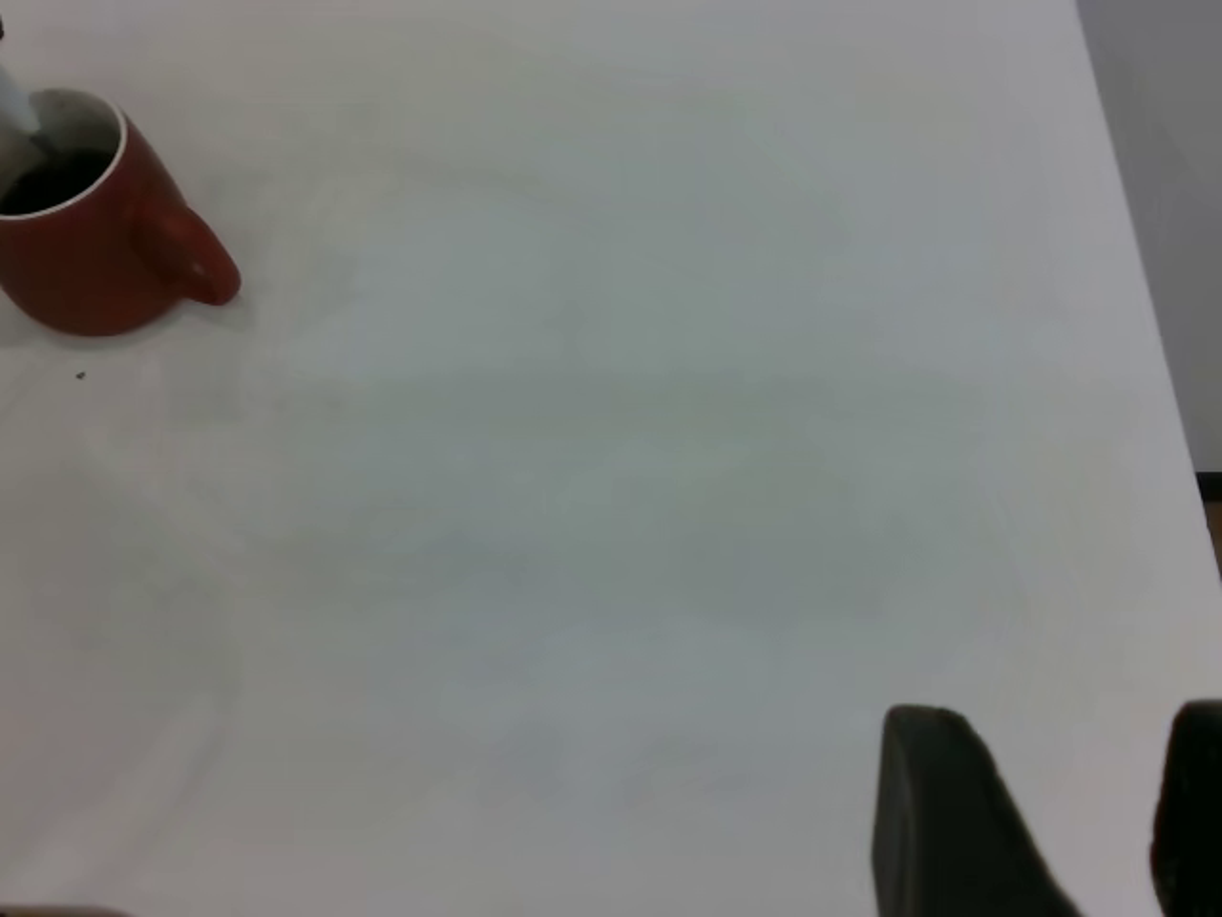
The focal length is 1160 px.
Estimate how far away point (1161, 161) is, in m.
0.802
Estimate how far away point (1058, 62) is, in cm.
66.7
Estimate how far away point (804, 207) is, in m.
0.617
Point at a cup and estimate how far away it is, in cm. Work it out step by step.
Pixel: (86, 237)
Endpoints: (120, 109), (120, 333)
Apparent size = 333 − 109 = 224 px
Physical size ≈ 11.0 cm
Distance = focal length × physical size / apparent size = 1160 × 11.0 / 224 = 57.0 cm
